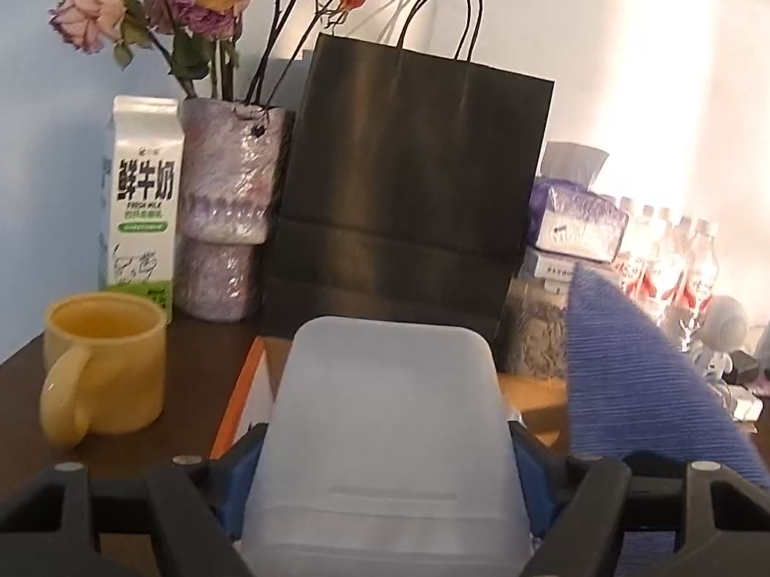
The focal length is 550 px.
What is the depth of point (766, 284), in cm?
70.9
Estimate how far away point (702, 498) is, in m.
0.078
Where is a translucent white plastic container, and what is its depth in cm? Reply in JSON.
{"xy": [386, 475], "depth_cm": 11.3}
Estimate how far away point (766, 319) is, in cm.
72.8
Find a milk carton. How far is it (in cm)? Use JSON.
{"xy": [143, 160], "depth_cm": 47.7}
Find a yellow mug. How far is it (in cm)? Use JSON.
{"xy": [82, 364], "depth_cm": 31.1}
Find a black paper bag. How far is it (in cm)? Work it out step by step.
Position in the image: (414, 153)
Opposite edges: (288, 163), (527, 210)
Size in pixels = √((527 − 288)² + (210 − 163)²) = 244 px
Actual size ≈ 25.2 cm
Distance from the camera = focal length × actual size / size in pixels = 550 × 25.2 / 244 = 56.8 cm
